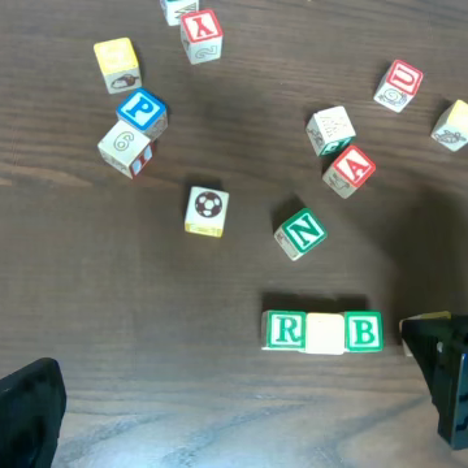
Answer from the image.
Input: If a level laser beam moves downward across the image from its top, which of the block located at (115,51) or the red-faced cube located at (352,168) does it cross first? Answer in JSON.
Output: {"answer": "the block"}
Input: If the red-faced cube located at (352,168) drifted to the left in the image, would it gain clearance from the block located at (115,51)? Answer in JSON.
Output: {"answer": "no"}
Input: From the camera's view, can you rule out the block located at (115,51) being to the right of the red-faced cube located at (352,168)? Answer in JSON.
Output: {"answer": "yes"}
